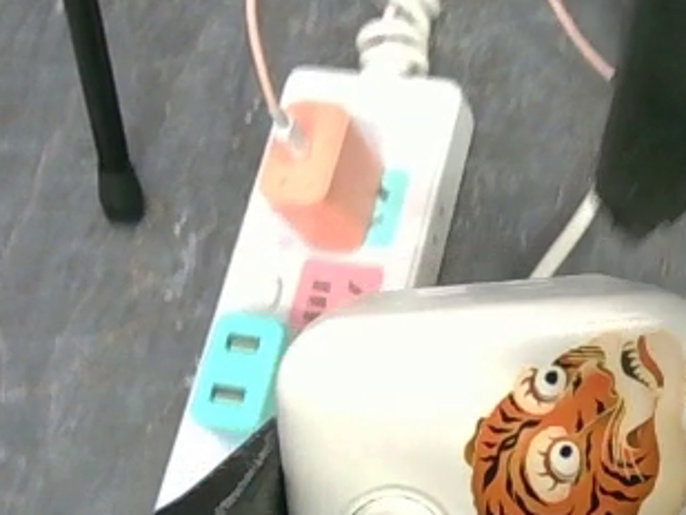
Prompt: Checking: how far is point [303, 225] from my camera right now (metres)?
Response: 0.372 m.

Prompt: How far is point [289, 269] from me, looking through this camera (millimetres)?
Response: 391 mm.

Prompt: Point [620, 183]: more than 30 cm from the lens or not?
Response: No.

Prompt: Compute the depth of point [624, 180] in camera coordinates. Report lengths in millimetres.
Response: 160 mm.

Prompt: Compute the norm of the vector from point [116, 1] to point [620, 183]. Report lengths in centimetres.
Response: 40.6 cm.

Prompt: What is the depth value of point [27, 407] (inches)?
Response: 17.5 in.

